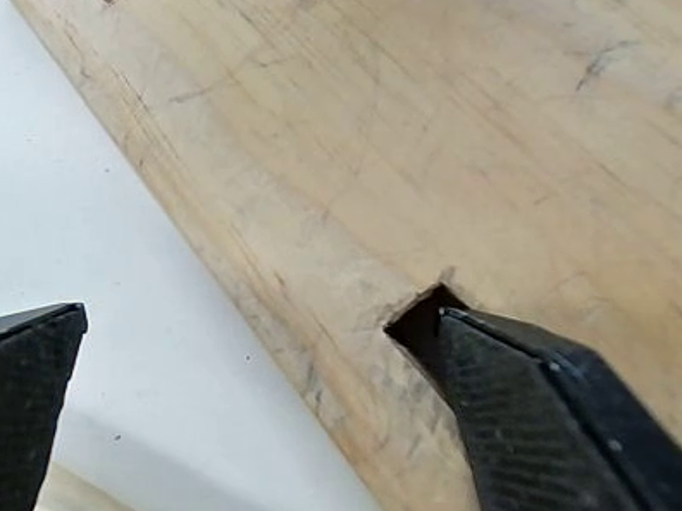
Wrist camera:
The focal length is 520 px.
> Estimate depth: the point at (362, 424).
A) 0.180 m
B) 0.091 m
B) 0.091 m
> Using depth, how far is the point at (553, 112) from the point at (498, 317)?
A) 0.045 m
B) 0.090 m
A) 0.045 m
> What's the z-distance of the point at (538, 186) from the camera?
A) 0.322 m
B) 0.153 m
C) 0.222 m
D) 0.105 m
D) 0.105 m
